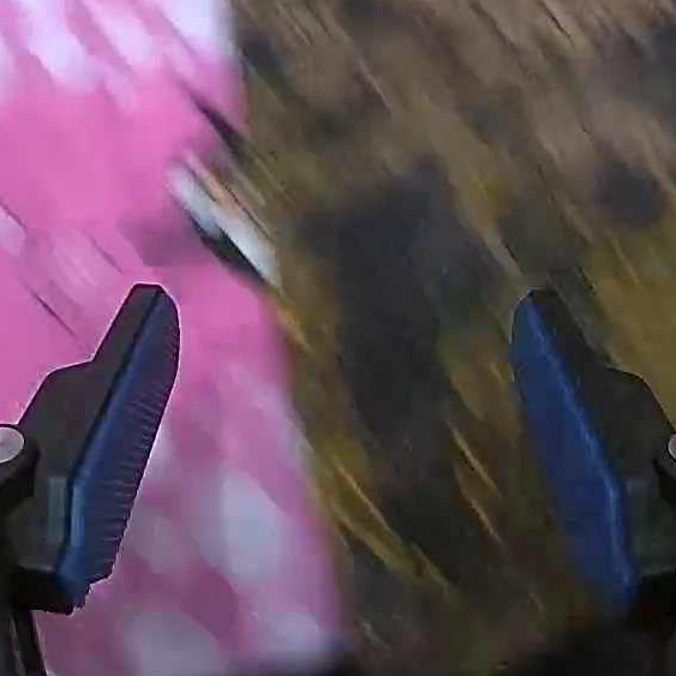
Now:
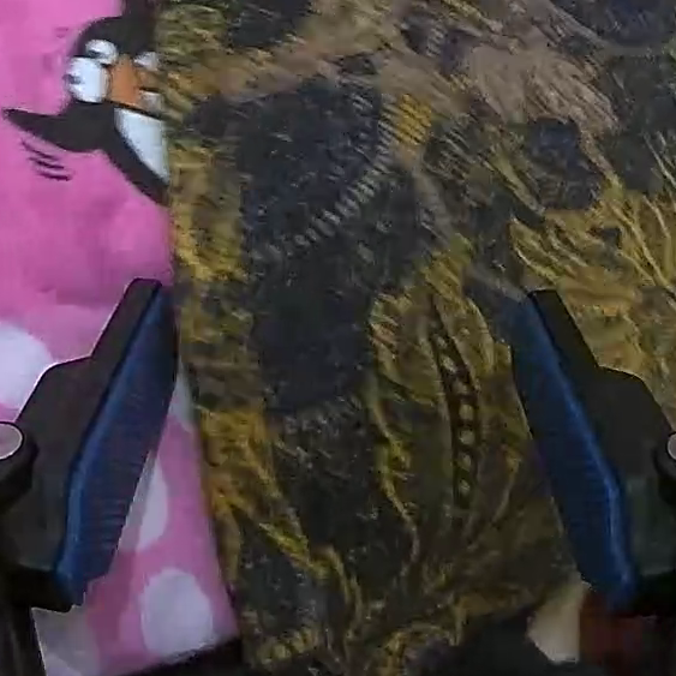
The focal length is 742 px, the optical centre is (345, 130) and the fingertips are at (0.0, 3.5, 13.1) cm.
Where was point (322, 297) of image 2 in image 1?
[408, 356]
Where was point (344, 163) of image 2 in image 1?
[420, 243]
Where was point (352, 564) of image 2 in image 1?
[452, 577]
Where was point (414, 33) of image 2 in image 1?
[479, 116]
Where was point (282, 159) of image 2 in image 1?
[366, 249]
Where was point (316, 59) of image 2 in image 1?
[388, 160]
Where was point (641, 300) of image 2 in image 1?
out of view
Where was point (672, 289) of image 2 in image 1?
out of view
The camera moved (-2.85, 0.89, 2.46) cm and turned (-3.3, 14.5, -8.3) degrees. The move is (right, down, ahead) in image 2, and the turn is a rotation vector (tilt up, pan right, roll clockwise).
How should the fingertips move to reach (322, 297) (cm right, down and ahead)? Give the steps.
Same point in image 1: (408, 356)
Lens distortion: small
Without the rotation = (408, 356) rotated by (3.3, -14.5, 8.3) degrees = (189, 306)
Disparity in x = 189 − 322 = -133 px
Pixels from centre = 189 − 345 = -156 px
Depth = (focal length × move right − pixels from centre × move ahead) ÷ disparity = (742 × (-2.85) − (-156) × 2.46) ÷ (-133) = (-2114.7 − (-383.76)) ÷ (-133) = -1730.94 ÷ (-133) = 13.0 cm
Right of the camera = (x − centre x) × depth ÷ focal length = (322 − 345) × 13.0 ÷ 742 = -0.4 cm
Down from the camera = (y − centre y) × depth ÷ focal length = (297 − 130) × 13.0 ÷ 742 = 2.9 cm
Offset = (right, down, depth) − fingertips = (-0.4, 2.9, 13.0) − (0.0, 3.5, 13.1) = (-0.4, -0.6, -0.1) cm
Is that point where the fingertips would close? yes
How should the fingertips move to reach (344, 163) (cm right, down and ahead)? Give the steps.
Same point in image 1: (420, 243)
Lens distortion: small
Without the rotation = (420, 243) rotated by (3.3, -14.5, 8.3) degrees = (218, 196)
Disparity in x = 218 − 344 = -126 px
Pixels from centre = 218 − 345 = -127 px
Depth = (focal length × move right − pixels from centre × move ahead) ÷ disparity = (742 × (-2.85) − (-127) × 2.46) ÷ (-126) = (-2114.7 − (-312.42)) ÷ (-126) = -1802.28 ÷ (-126) = 14.3 cm
Right of the camera = (x − centre x) × depth ÷ focal length = (344 − 345) × 14.3 ÷ 742 = 0.0 cm
Down from the camera = (y − centre y) × depth ÷ focal length = (163 − 130) × 14.3 ÷ 742 = 0.6 cm
Offset = (right, down, depth) − fingertips = (0.0, 0.6, 14.3) − (0.0, 3.5, 13.1) = (0.0, -2.9, 1.2) cm
Is that point where the fingertips would close? no
